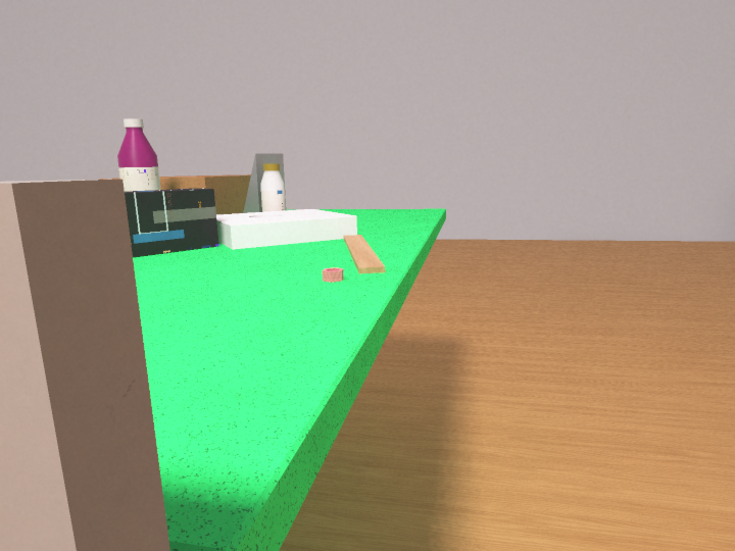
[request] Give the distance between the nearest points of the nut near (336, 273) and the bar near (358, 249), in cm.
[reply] 2.6 centimeters
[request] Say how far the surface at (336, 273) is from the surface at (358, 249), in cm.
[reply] 15.4 centimeters
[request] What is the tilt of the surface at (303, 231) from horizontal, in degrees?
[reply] 90°
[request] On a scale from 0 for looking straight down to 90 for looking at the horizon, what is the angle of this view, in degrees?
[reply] 78°
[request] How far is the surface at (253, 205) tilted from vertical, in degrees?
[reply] 0°
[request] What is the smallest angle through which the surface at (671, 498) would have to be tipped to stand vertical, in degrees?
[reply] 90°
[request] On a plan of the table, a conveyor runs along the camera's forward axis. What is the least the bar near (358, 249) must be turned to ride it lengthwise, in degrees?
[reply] 6°
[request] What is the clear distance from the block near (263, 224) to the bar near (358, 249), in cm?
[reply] 0.7 centimeters
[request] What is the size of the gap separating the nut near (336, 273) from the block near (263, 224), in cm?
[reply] 24.5 centimeters
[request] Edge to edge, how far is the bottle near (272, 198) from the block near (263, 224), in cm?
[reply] 0.9 centimeters
